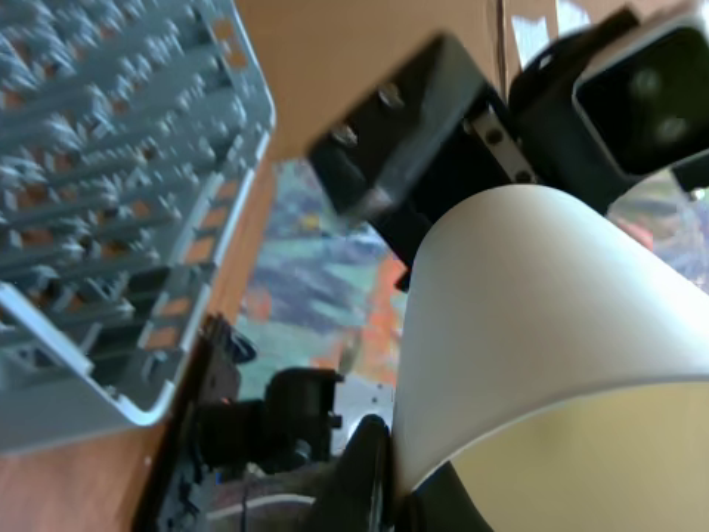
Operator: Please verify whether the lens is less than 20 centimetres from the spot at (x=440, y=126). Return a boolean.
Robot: True
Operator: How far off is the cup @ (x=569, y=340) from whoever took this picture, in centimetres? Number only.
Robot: 7.0
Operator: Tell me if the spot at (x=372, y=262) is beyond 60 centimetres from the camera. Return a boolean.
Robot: True
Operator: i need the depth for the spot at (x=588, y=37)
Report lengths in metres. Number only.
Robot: 0.204
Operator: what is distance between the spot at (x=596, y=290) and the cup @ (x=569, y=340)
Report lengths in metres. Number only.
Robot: 0.015
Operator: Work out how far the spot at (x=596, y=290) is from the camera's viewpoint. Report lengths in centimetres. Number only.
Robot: 8.0
